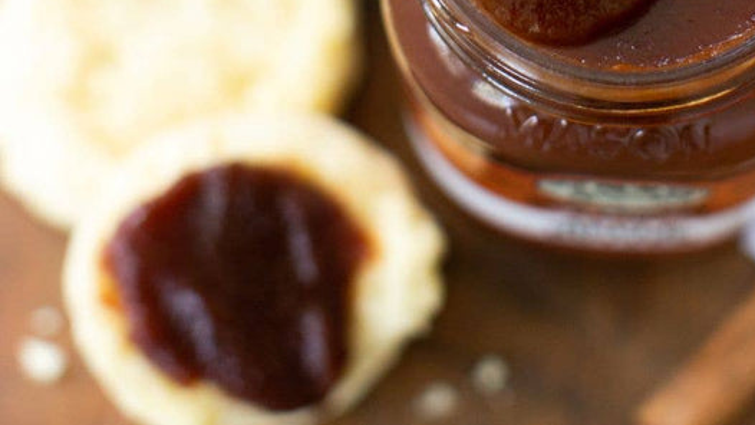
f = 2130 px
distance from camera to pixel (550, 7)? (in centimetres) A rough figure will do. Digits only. 32
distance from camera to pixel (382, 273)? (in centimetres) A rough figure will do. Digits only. 40
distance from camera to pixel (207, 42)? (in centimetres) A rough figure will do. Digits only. 42
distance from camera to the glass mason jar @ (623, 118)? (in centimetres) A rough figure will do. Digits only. 32
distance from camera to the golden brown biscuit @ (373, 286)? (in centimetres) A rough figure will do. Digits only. 40
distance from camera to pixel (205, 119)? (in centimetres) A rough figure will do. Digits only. 41
